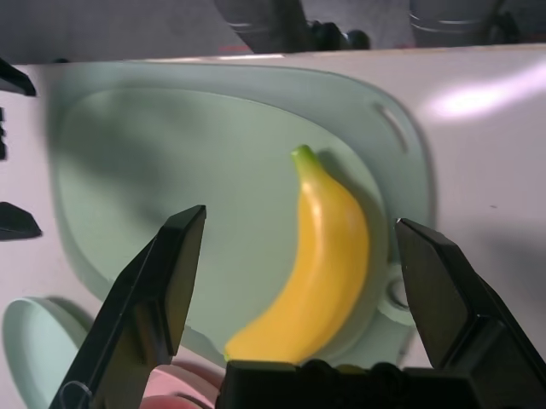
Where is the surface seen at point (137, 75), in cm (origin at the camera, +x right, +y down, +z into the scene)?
(-10.2, -9.9, 25.3)

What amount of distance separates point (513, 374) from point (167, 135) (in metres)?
0.235

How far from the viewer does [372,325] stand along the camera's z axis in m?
0.189

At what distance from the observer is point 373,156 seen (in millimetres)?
172

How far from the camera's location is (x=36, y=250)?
40.7cm

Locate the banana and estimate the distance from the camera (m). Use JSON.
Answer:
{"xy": [318, 259], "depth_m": 0.168}

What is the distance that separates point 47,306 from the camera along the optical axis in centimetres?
35.6

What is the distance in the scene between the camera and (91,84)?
0.287 metres

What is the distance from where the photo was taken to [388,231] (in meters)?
0.173

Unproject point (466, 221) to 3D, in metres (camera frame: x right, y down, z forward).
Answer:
(0.091, 0.008, 0.158)

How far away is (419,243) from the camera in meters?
0.107

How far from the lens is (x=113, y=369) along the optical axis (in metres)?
0.067

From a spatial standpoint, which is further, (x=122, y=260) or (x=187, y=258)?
(x=122, y=260)

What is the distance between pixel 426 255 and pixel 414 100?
0.295ft

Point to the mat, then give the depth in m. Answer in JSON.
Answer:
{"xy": [196, 170], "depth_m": 0.239}

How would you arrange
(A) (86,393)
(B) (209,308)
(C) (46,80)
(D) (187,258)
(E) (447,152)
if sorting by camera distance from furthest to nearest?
(C) (46,80), (B) (209,308), (E) (447,152), (D) (187,258), (A) (86,393)

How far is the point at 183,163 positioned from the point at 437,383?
0.712 feet

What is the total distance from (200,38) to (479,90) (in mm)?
1082

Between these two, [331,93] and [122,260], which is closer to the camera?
[331,93]
